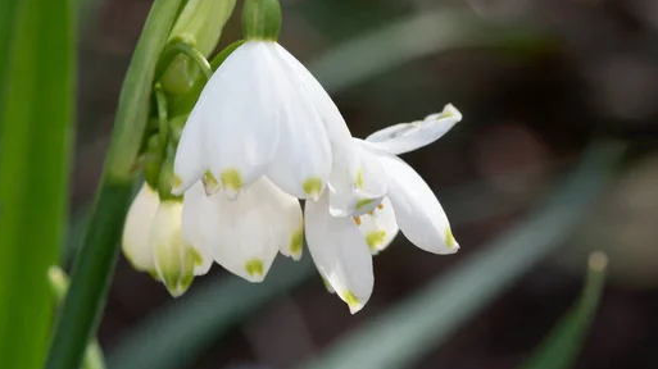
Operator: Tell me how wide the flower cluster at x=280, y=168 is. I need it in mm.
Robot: 32 millimeters
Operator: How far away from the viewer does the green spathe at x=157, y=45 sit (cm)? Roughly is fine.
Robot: 19 centimeters
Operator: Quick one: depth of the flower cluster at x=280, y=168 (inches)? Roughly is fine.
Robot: 7 inches
